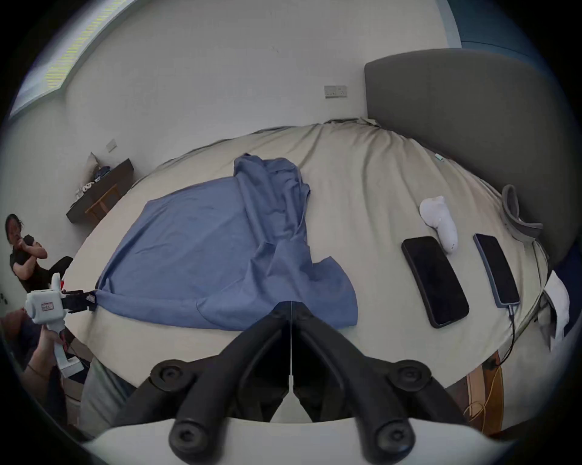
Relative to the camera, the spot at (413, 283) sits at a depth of 20 cm.
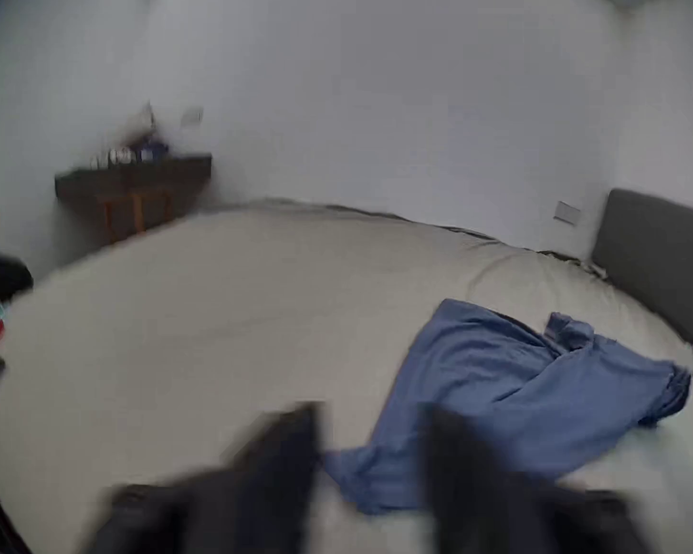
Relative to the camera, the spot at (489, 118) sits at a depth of 106 cm.
